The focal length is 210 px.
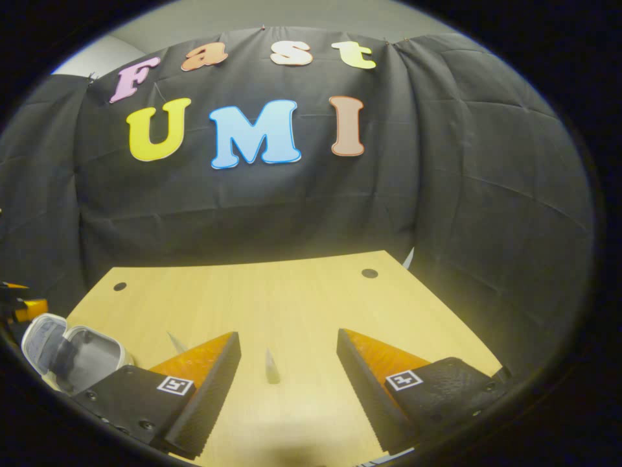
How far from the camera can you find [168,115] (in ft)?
1.92

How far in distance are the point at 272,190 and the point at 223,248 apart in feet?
1.10

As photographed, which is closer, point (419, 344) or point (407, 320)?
point (419, 344)

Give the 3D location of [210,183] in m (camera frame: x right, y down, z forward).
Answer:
(-0.380, -0.224, 0.712)

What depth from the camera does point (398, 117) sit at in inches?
31.64

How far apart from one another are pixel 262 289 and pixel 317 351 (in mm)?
250

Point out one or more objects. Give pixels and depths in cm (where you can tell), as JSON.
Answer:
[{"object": "table", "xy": [291, 298], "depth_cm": 49.7}, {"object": "open suitcase", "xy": [71, 353]}, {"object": "small tube", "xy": [273, 366]}]

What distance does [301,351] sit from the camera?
1.112 ft

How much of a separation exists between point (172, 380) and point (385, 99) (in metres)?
1.18

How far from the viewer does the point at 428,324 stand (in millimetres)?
385

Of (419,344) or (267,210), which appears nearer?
(419,344)

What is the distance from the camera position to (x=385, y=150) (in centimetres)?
82.8

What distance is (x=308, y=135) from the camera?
750 mm

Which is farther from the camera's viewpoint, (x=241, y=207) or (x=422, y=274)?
(x=422, y=274)

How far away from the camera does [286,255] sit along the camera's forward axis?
854 millimetres

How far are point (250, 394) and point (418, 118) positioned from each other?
1.30m

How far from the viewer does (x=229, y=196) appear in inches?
29.16

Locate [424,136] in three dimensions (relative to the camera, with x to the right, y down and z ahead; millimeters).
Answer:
(578, -537, 806)
